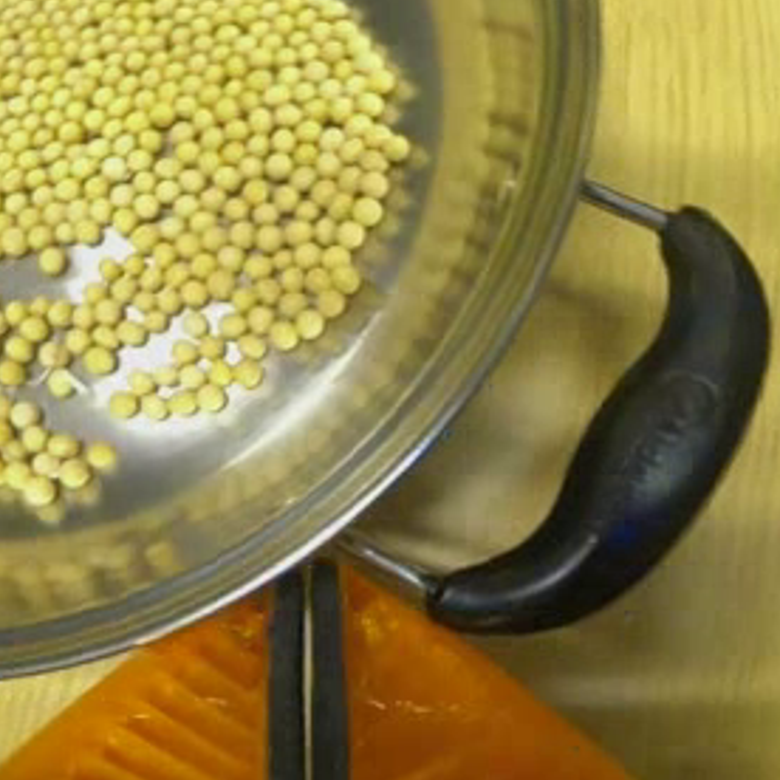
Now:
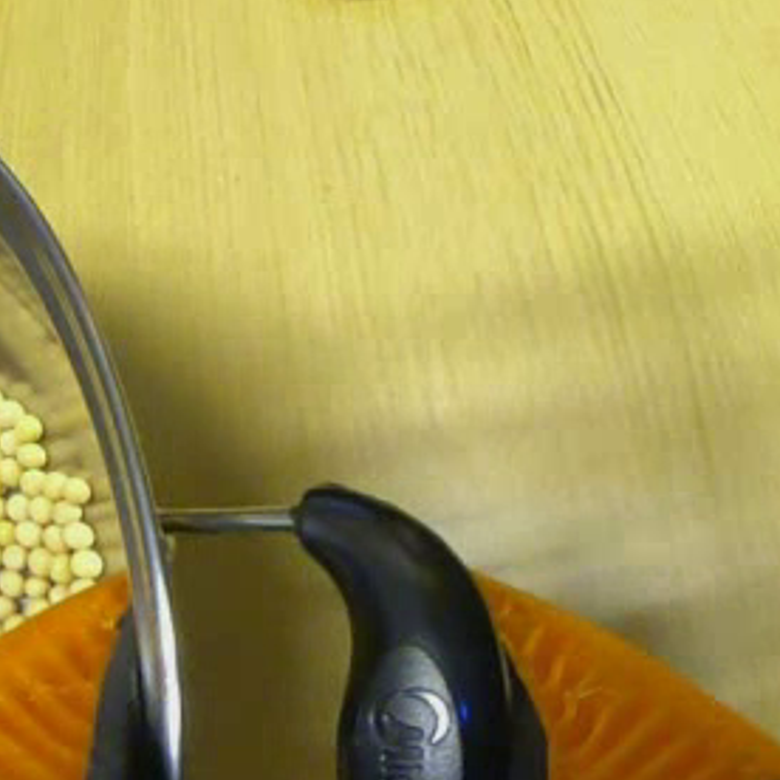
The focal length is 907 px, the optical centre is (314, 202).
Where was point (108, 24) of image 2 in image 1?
out of view
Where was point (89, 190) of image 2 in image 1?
out of view
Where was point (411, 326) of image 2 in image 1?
hidden
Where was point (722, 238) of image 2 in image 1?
out of view
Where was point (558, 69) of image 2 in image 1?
out of view
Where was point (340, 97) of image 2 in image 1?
out of view
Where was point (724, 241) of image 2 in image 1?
out of view
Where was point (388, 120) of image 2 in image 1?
out of view
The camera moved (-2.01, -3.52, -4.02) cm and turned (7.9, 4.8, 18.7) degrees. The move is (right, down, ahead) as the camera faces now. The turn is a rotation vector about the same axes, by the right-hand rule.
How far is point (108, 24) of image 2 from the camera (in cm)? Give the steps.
Same point in image 1: out of view, so can't triangulate
Estimated depth ≈ 37.8 cm
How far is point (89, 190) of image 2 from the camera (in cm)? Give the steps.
Same point in image 1: out of view, so can't triangulate
Estimated depth ≈ 32.9 cm
